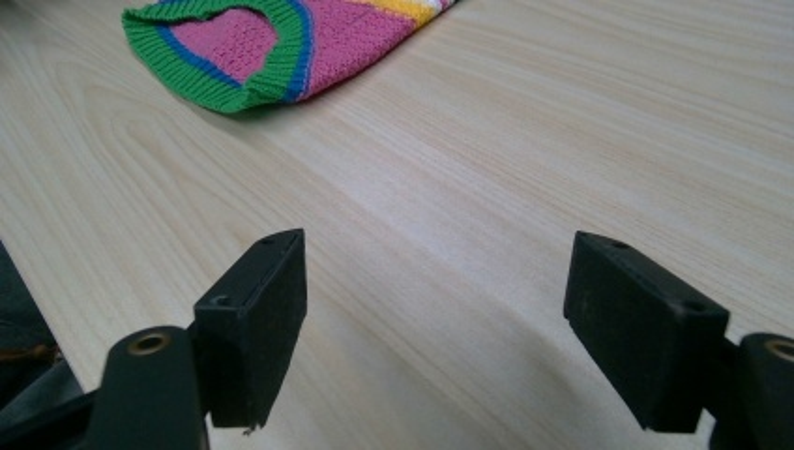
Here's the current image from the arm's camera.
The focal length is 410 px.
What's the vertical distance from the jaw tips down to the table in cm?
about 2cm
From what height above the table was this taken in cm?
about 12cm
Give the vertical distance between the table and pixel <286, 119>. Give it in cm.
about 0cm
